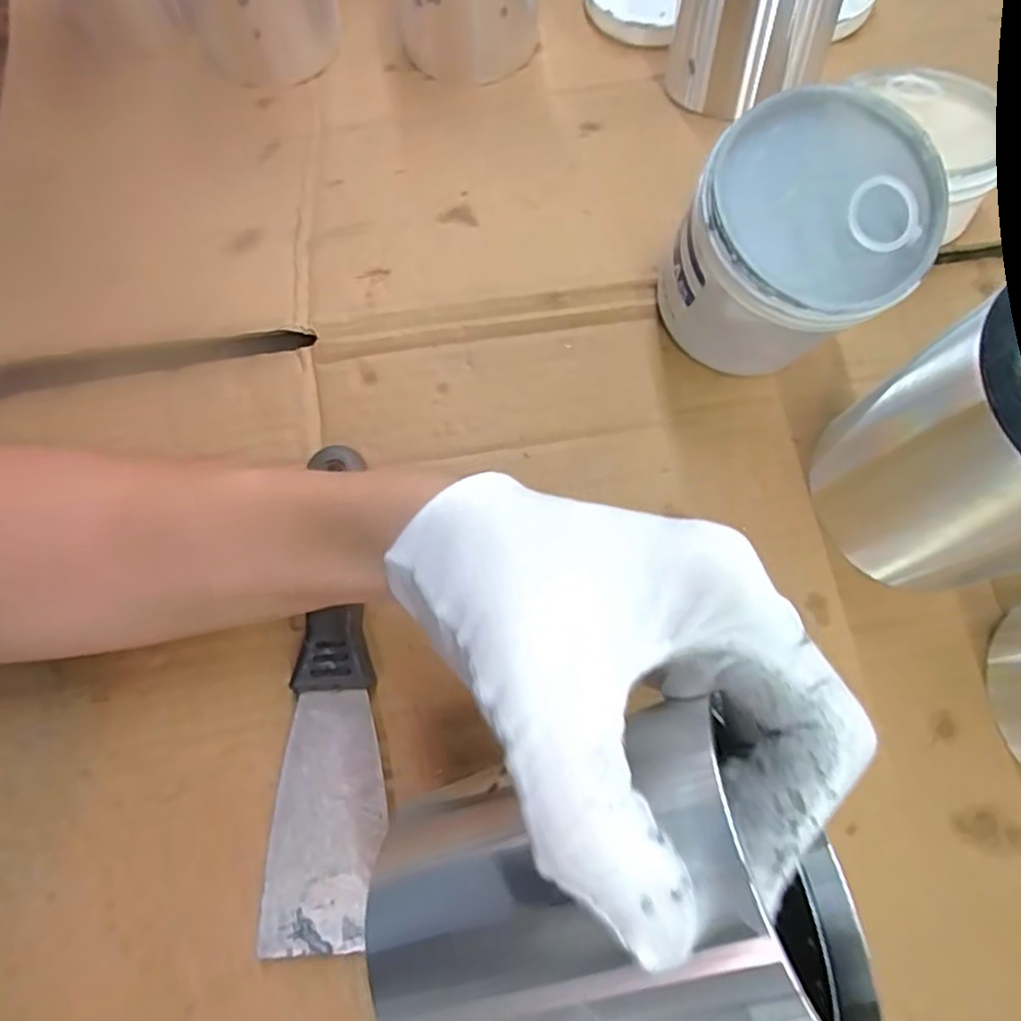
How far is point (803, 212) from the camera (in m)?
0.23
